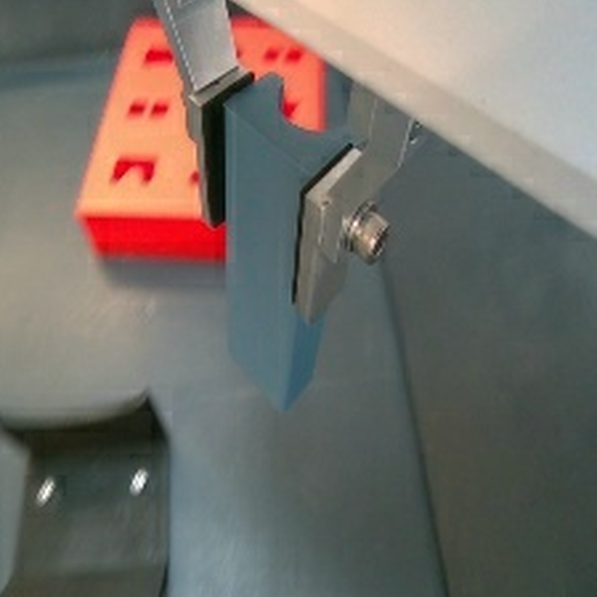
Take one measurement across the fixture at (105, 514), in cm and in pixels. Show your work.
Real span ≈ 11.8 cm
Edges: (22, 514), (168, 514)
Span in the image = 168 - 22 = 146 px
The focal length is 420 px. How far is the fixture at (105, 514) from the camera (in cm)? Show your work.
Depth = focal length * real span / span in the image = 420 * 11.8 / 146 = 33.9 cm
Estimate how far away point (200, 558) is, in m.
0.316
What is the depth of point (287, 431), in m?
0.352
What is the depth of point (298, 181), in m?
0.119
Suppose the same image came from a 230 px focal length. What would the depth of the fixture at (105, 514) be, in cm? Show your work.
Depth = focal length * real span / span in the image = 230 * 11.8 / 146 = 18.6 cm
